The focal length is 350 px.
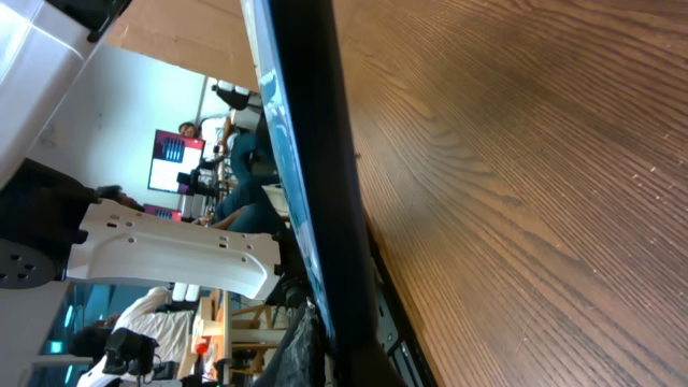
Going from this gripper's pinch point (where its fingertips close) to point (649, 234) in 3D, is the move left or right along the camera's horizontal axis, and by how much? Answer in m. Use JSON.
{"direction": "right", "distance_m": 0.205}

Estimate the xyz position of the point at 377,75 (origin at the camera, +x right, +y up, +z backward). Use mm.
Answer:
(67, 211, -636)

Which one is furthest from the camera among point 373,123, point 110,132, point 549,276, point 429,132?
point 110,132

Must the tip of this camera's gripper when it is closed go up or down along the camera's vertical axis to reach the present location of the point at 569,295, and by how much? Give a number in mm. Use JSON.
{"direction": "down", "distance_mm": 45}

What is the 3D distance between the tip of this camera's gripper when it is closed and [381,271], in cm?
42.3

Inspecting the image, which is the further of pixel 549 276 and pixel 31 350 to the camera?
pixel 31 350

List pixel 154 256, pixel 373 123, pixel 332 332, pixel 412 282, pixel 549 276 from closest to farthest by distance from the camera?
pixel 332 332
pixel 549 276
pixel 154 256
pixel 412 282
pixel 373 123

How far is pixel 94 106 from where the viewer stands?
3318 millimetres

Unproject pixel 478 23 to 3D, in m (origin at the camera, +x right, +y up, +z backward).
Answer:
(0.166, 0.203, -0.417)

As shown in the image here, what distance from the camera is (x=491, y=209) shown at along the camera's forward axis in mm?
349

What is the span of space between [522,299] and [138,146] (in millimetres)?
3897

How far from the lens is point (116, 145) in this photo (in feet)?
11.251

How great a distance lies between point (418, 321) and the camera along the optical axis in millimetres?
413

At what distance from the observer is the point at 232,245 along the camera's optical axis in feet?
1.256

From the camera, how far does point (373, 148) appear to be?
1.965 feet

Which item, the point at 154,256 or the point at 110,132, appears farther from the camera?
the point at 110,132

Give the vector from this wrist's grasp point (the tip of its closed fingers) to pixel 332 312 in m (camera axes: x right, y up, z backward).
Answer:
(-0.001, 0.012, 0.029)

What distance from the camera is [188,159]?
2.573 metres

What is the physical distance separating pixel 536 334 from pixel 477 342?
0.209 feet

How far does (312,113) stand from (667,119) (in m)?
0.289

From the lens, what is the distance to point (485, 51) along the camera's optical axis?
399 millimetres

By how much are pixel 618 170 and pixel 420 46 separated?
34.7 cm

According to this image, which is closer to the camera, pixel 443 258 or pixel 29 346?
pixel 443 258

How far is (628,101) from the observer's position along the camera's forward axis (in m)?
0.256

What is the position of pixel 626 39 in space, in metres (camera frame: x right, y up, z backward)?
(0.219, 0.117, -0.266)

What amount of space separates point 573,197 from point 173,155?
8.792 feet

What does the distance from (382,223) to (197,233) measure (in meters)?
0.266
